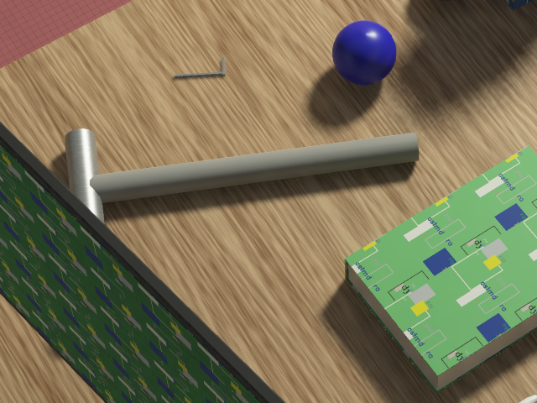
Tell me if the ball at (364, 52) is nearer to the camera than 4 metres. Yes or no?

yes

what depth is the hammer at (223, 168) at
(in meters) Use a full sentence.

The hammer at (223, 168) sits 1.74 metres from the camera.

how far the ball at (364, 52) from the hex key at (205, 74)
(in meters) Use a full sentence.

The distance separating the ball at (364, 52) and the hex key at (205, 74) is roughly 0.15 metres.

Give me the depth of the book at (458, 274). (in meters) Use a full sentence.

In camera coordinates, the book at (458, 274) has a depth of 1.67 metres.

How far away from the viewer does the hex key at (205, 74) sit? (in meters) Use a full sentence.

Looking through the camera, the hex key at (205, 74) is about 1.81 metres away.

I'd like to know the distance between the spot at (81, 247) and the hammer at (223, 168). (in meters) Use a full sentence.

A straight line from the spot at (81, 247) to the hammer at (223, 168) would be 0.48 metres long.

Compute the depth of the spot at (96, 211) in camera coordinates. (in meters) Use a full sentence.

The camera sees the spot at (96, 211) at a depth of 1.72 metres.

